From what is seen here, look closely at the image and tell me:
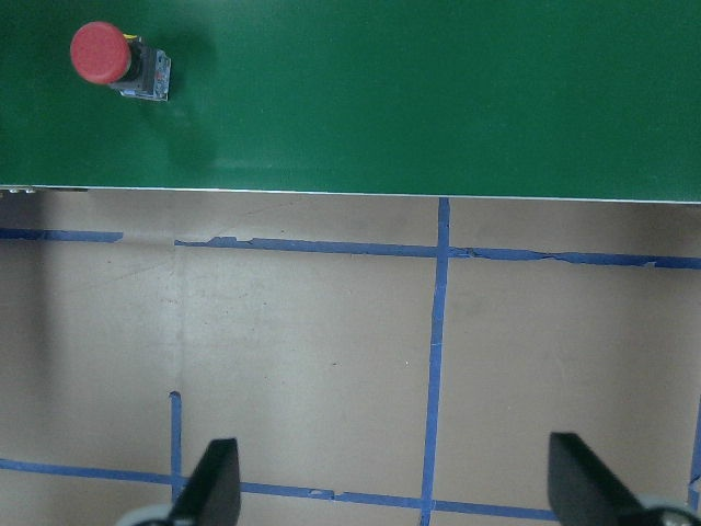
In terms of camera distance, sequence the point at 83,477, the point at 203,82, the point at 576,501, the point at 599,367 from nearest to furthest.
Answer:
the point at 576,501
the point at 203,82
the point at 599,367
the point at 83,477

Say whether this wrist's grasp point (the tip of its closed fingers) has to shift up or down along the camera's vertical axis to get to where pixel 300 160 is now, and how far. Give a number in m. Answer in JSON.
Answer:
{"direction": "up", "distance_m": 0.136}

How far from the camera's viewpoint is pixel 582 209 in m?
0.44

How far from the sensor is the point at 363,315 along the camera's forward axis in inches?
18.43

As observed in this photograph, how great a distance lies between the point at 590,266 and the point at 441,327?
0.14 metres

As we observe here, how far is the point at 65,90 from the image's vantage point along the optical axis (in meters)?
0.40

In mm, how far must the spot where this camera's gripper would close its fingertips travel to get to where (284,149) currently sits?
277

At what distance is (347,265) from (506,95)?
195mm

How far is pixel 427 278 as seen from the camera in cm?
45.9

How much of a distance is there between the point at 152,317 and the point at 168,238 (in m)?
0.08

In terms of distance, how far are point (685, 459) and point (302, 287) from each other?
0.38 m

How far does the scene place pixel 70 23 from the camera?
0.40 m

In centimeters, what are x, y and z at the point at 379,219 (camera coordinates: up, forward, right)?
(3.9, 45.7, 2.4)

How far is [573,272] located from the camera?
0.45 metres

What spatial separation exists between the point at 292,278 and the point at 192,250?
9.9 centimetres

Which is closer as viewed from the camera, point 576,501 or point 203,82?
point 576,501

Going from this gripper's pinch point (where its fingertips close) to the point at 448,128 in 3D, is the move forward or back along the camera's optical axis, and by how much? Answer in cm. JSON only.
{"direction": "forward", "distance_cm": 21.4}

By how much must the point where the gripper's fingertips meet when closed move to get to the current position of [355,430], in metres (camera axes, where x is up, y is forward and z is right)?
(-0.100, 0.320, -0.009)

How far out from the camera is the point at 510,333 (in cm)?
45.6

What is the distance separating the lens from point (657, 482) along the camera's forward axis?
1.499 ft

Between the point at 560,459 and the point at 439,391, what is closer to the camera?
the point at 560,459

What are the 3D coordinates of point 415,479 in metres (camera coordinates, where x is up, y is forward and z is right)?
(-0.204, 0.479, 0.059)

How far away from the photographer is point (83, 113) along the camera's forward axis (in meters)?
0.40

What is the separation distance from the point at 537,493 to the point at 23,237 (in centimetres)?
54.5

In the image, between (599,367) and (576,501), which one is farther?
(599,367)

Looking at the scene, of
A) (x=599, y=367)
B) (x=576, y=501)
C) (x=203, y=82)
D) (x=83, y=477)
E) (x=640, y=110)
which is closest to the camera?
(x=576, y=501)

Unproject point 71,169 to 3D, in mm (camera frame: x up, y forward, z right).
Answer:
(75, 405, -224)
